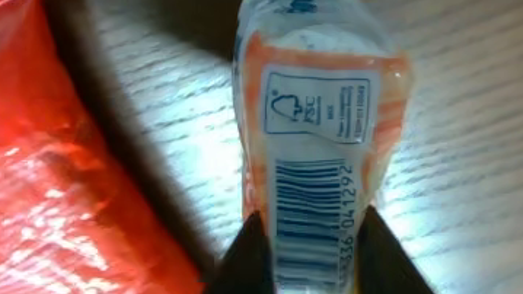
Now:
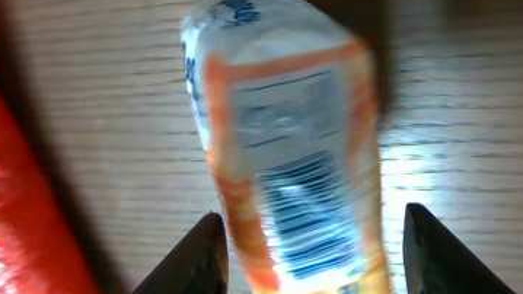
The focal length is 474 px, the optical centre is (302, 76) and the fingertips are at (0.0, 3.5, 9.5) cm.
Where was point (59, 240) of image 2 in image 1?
[167, 243]
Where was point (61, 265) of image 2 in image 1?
[180, 277]
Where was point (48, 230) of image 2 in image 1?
[155, 231]
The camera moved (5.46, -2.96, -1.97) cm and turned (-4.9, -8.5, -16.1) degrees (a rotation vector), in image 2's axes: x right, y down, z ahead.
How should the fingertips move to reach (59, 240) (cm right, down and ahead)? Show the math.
Same point in image 1: (167, 243)
Lens distortion: small
Corrected for the turn = (167, 243) rotated by (4.9, 8.5, 16.1) degrees = (209, 163)
Disparity in x = 209 - 59 = 150 px
Pixels from centre = 209 - 302 = -93 px
Depth = (focal length · move right - pixels from centre · move ahead) / disparity = (474 · 5.46 - (-93) · (-1.97)) / 150 = (2588.04 - 183.21) / 150 = 2404.83 / 150 = 16.0 cm
Right of the camera ≈ -8.3 cm
Down from the camera ≈ 5.7 cm
From the fingertips = (right, down, depth) - fingertips = (-8.3, 5.7, 16.0) - (0.0, 3.5, 9.5) = (-8.3, 2.2, 6.5) cm
Between the fingers? no
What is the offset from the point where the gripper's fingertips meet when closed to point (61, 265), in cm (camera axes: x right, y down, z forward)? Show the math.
Same point in image 1: (180, 277)
Lens distortion: small
Corrected for the turn = (180, 277) rotated by (4.9, 8.5, 16.1) degrees = (212, 196)
Disparity in x = 212 - 61 = 151 px
Pixels from centre = 212 - 302 = -90 px
Depth = (focal length · move right - pixels from centre · move ahead) / disparity = (474 · 5.46 - (-90) · (-1.97)) / 151 = (2588.04 - 177.3) / 151 = 2410.74 / 151 = 16.0 cm
Right of the camera = (x - centre x) · depth / focal length = (61 - 302) · 16.0 / 474 = -8.1 cm
Down from the camera = (y - centre y) · depth / focal length = (265 - 76) · 16.0 / 474 = 6.4 cm
From the fingertips = (right, down, depth) - fingertips = (-8.1, 6.4, 16.0) - (0.0, 3.5, 9.5) = (-8.1, 2.9, 6.5) cm
Between the fingers? no
